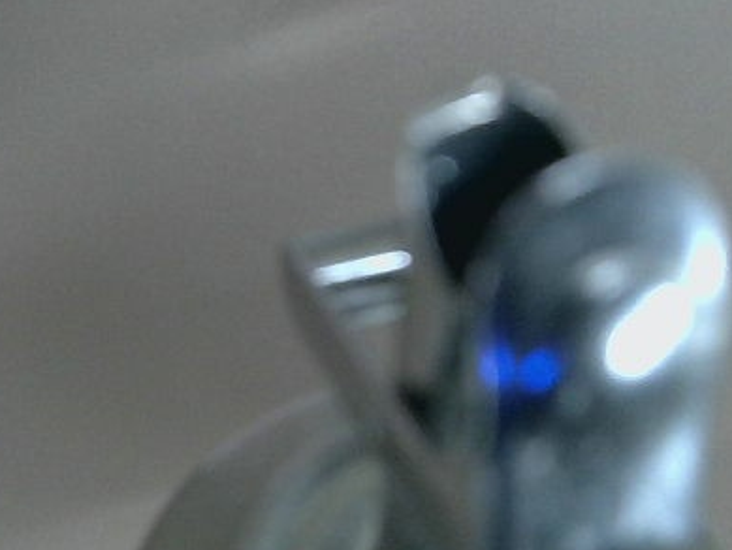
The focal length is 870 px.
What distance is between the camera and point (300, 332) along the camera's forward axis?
41.0 centimetres

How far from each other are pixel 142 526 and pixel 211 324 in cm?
13.7

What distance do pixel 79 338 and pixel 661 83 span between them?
286 millimetres

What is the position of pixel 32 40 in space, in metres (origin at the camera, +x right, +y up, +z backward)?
(-0.114, 0.080, -0.296)

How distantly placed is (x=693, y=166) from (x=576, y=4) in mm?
125

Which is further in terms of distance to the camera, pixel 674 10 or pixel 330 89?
pixel 674 10

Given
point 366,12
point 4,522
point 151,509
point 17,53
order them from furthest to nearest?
point 151,509
point 4,522
point 366,12
point 17,53

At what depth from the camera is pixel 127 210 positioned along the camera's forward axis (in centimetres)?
34.6

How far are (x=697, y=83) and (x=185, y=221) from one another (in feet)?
0.805

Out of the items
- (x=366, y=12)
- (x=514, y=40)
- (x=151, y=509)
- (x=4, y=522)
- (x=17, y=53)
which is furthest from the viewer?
(x=151, y=509)

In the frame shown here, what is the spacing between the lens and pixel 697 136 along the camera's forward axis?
1.444 feet

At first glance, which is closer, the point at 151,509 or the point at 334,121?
the point at 334,121

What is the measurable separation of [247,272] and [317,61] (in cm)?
9.8

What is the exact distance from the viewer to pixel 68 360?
0.377 m

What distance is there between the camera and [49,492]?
1.369 feet

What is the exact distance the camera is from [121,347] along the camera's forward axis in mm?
384

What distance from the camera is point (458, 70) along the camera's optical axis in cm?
36.8

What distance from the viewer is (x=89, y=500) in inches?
16.92

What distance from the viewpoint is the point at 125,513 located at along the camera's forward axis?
44.4cm

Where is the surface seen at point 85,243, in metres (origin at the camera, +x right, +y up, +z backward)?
(-0.114, 0.013, -0.348)

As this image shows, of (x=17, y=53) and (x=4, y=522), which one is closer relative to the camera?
(x=17, y=53)

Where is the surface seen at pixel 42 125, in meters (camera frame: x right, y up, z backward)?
(-0.118, 0.055, -0.314)

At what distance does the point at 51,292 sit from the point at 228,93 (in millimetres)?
111
